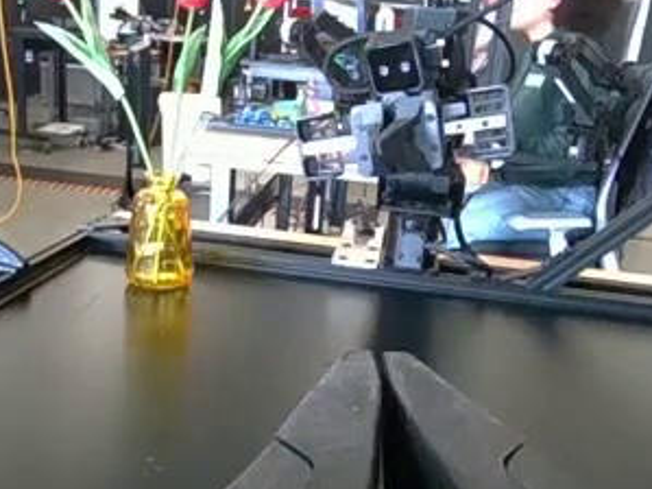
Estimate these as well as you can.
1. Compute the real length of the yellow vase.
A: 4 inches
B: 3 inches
A
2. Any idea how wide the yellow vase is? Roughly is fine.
2 inches
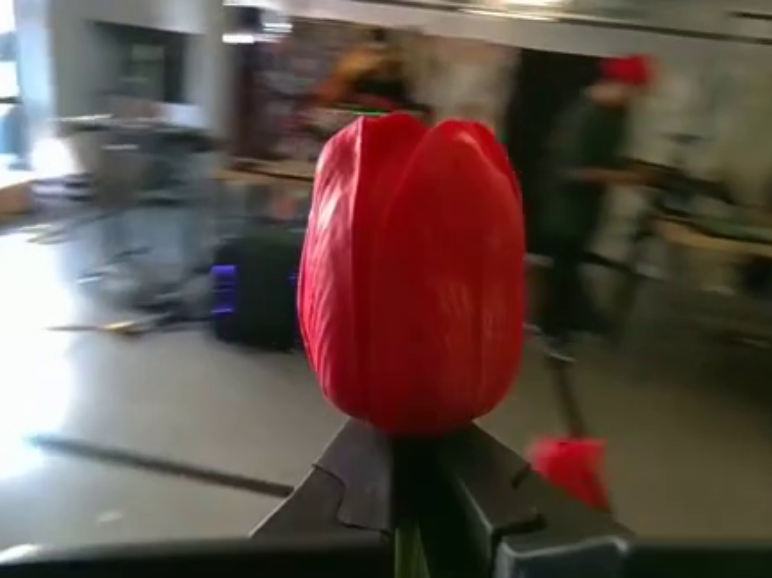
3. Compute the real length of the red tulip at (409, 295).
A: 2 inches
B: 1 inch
A
